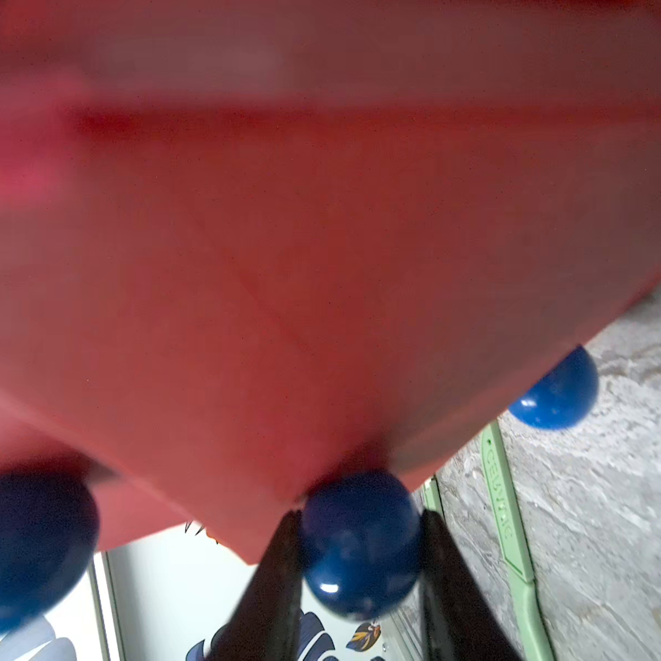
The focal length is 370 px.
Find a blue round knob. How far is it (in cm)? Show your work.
Pixel: (358, 545)
Opposite edges: (302, 551), (420, 539)
Span in the image = √((420 - 302)² + (551 - 539)²) = 119 px
Physical span ≈ 2.6 cm
Distance from the camera = focal length · physical span / span in the image = 370 · 2.6 / 119 = 8.1 cm
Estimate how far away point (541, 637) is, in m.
0.209
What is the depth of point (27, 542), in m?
0.073
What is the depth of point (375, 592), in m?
0.077
